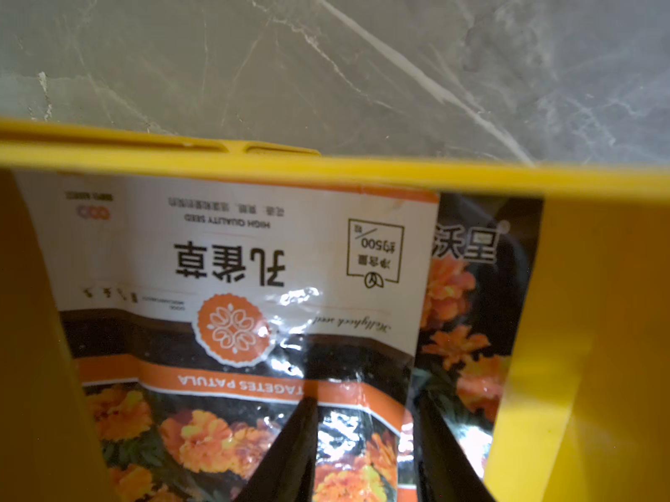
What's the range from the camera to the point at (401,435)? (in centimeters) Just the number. 10.0
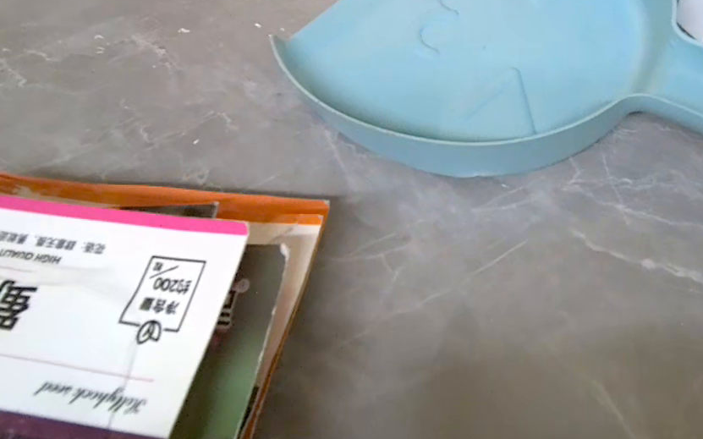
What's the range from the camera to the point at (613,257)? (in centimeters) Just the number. 16.6
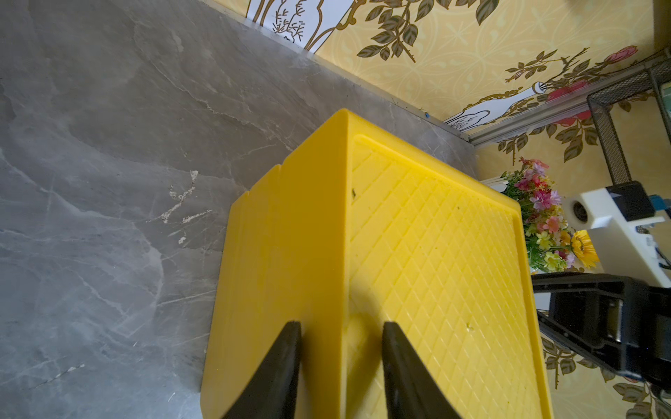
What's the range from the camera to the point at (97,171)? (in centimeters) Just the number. 21.2
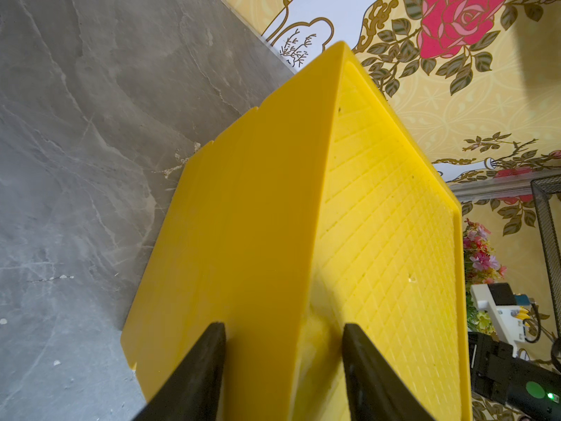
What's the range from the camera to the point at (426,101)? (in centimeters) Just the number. 47.0
